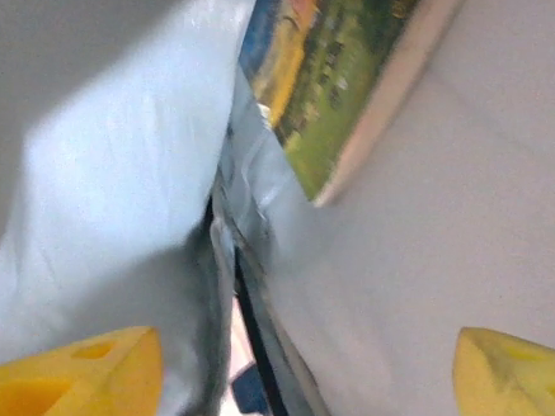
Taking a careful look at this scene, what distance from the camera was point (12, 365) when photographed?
79 mm

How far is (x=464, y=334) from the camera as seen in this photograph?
0.089 m

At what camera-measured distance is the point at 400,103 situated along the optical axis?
18.4cm

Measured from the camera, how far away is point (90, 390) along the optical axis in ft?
0.232

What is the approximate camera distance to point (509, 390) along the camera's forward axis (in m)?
0.071

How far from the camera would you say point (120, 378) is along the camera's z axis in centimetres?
7.9

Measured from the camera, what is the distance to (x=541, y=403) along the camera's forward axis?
6.5 cm

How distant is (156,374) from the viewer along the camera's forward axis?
0.318ft
